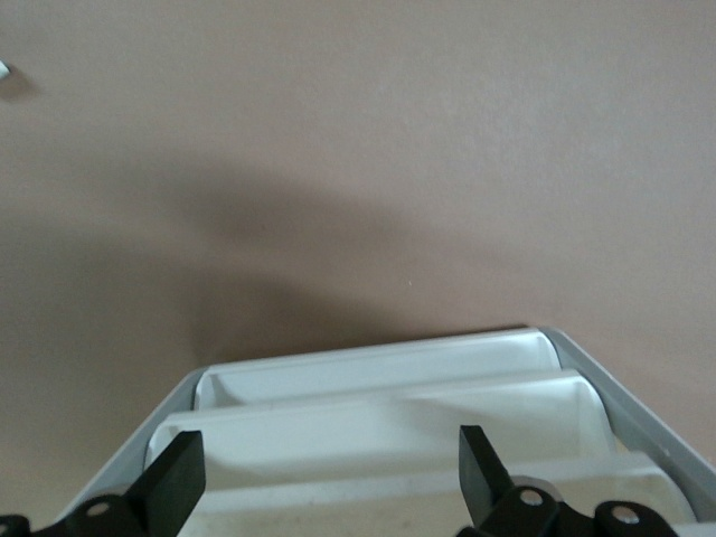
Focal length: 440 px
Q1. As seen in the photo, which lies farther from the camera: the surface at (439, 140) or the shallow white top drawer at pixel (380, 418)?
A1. The surface at (439, 140) is the farther one.

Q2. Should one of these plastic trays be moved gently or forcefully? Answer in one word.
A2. Gently

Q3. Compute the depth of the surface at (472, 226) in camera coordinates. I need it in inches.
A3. About 12.0 inches.

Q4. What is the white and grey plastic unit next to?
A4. It is next to a plain beige surface that looks like a wall.

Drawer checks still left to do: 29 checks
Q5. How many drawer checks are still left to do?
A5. 29 checks

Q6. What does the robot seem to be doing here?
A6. It seems to be reaching towards a set of white drawers, perhaps to open or close one.

